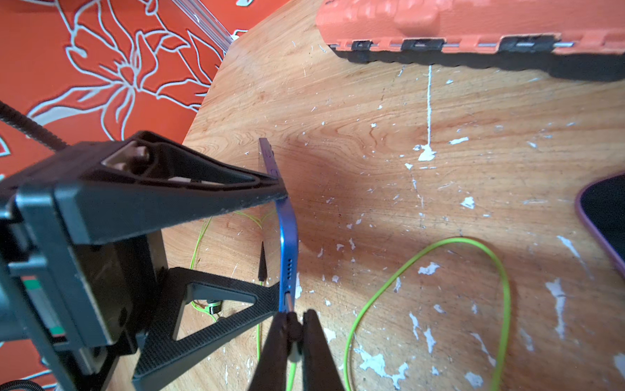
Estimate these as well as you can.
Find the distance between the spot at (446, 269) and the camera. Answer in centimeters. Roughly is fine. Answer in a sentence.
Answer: The picture puts the spot at (446, 269) at a depth of 14 cm.
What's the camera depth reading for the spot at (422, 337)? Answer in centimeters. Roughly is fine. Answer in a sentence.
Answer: The estimated depth of the spot at (422, 337) from the camera is 14 cm.
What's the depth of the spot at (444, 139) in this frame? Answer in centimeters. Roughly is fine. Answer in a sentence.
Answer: The depth of the spot at (444, 139) is 18 cm.
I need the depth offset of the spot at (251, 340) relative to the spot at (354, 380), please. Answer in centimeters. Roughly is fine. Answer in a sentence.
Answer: The offset in depth of the spot at (251, 340) relative to the spot at (354, 380) is 6 cm.
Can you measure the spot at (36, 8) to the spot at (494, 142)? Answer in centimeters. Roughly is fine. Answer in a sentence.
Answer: The spot at (494, 142) lies at a distance from the spot at (36, 8) of about 72 cm.
